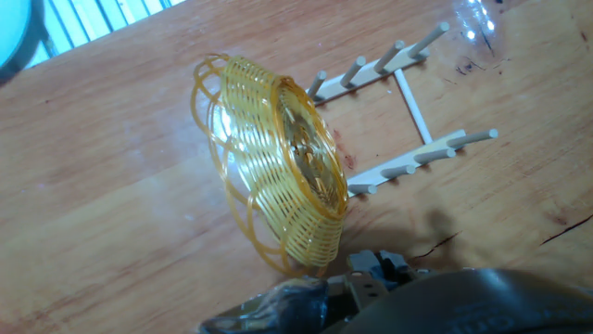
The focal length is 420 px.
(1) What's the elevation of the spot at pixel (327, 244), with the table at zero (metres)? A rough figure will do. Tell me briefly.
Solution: It's 0.15 metres up.
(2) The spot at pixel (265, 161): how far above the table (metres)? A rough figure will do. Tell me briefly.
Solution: It's 0.19 metres up.
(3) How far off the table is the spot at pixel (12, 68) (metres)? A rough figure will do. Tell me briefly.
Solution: Its height is 0.00 metres.
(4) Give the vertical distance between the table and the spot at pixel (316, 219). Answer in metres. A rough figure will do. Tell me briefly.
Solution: Its height is 0.17 metres.
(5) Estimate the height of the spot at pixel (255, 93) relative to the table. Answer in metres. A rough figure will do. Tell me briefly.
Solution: Its height is 0.19 metres.
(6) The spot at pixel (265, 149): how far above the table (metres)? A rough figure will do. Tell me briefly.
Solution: It's 0.19 metres up.
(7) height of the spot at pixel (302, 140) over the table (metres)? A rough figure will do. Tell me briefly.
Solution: Its height is 0.13 metres.
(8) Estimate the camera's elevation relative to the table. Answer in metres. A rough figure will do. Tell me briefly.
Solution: It's 0.49 metres up.
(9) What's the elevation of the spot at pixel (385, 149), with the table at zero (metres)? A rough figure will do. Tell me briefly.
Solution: It's 0.00 metres up.
